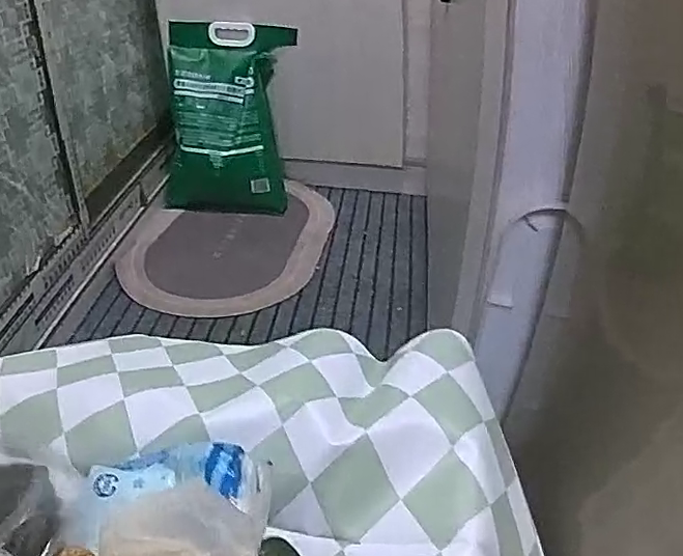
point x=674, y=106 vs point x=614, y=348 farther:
point x=614, y=348
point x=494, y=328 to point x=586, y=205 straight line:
177mm
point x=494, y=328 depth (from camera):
572mm
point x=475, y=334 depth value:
580mm
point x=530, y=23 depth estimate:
437mm
